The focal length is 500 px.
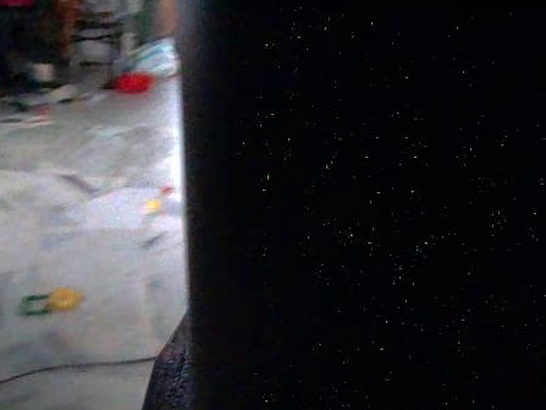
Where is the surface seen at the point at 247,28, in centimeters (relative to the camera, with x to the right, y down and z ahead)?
(-0.3, -1.7, 4.8)

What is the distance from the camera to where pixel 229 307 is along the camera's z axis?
5.6cm

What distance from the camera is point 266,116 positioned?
5.0cm

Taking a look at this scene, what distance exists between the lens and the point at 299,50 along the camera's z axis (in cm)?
4.9

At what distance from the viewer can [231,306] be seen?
0.184 ft

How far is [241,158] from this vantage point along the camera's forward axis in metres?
0.051

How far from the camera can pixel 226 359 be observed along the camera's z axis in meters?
0.057

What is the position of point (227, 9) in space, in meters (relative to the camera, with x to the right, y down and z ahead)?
(-0.004, -0.019, 0.048)

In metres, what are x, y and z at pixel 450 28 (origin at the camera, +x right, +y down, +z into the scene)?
(0.017, -0.017, 0.049)

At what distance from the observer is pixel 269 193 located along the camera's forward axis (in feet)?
0.171

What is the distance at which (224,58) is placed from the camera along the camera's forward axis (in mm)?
49

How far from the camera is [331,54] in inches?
1.92
